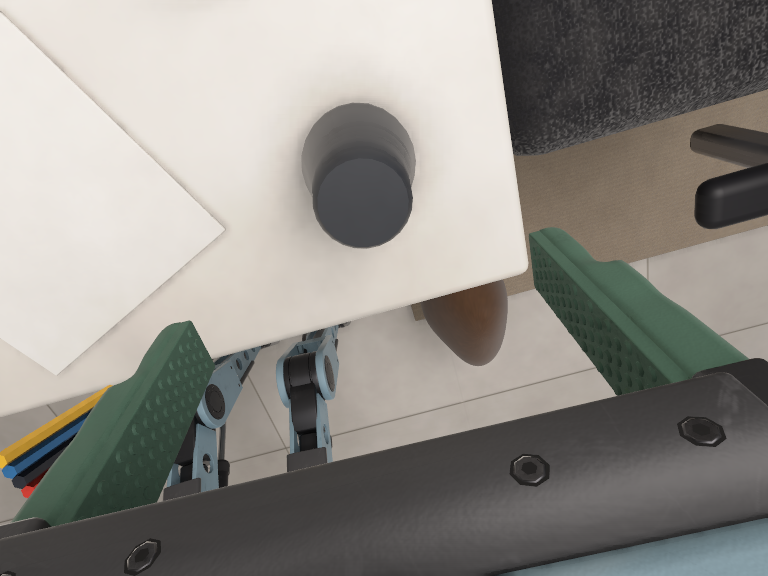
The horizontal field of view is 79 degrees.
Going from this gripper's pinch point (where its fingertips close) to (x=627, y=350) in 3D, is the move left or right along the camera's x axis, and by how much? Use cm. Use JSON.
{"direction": "right", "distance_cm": 5.5}

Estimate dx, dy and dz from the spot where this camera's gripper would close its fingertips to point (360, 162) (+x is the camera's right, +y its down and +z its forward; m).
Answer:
(-0.006, -0.071, 0.090)

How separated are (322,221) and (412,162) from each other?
93 millimetres

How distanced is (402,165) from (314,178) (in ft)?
0.17

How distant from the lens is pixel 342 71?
0.33 metres

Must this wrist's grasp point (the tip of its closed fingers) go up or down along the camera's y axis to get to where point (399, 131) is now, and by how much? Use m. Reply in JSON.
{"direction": "up", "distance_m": 0.110}

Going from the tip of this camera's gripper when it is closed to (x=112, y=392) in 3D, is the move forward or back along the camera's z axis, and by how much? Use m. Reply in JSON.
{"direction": "back", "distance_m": 0.031}

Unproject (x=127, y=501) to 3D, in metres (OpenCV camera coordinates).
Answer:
(-0.057, 0.047, 0.102)

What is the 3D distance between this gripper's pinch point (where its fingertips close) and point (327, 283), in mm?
253

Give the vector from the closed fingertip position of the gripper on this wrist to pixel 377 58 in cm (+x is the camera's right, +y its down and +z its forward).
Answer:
(0.2, -16.6, 17.2)

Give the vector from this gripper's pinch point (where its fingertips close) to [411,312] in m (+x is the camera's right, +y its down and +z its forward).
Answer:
(0.085, 0.065, 1.176)

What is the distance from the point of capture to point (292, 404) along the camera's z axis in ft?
2.61

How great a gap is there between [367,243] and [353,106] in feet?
0.37

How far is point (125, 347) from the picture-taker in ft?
1.36

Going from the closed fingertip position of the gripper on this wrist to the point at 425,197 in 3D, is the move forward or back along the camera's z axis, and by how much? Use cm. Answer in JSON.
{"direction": "forward", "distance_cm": 22.0}

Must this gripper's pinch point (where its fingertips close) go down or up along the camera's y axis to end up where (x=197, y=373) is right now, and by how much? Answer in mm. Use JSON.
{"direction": "down", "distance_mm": 22}

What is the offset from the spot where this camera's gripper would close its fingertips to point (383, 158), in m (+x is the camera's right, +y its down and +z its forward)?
(0.006, -0.073, 0.093)

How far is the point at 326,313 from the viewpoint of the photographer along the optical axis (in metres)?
0.41

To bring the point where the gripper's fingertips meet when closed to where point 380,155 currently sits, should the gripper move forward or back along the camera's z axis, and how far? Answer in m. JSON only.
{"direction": "forward", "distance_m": 0.094}

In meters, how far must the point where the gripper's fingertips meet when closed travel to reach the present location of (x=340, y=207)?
0.11
